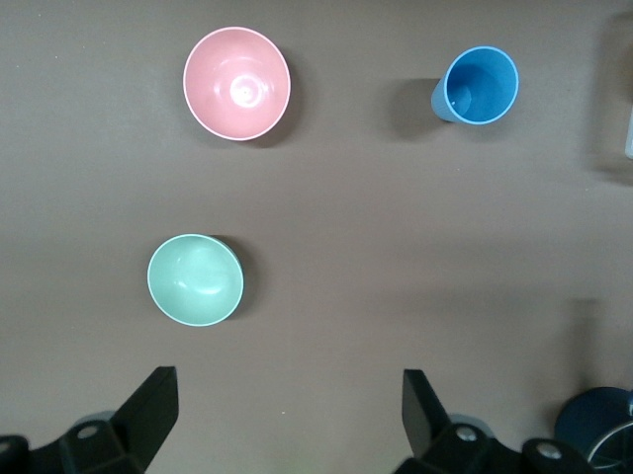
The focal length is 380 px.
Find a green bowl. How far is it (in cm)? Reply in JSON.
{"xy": [194, 271], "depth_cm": 59.0}
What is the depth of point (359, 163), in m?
0.554
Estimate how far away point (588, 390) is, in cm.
62.2
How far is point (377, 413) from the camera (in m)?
0.640
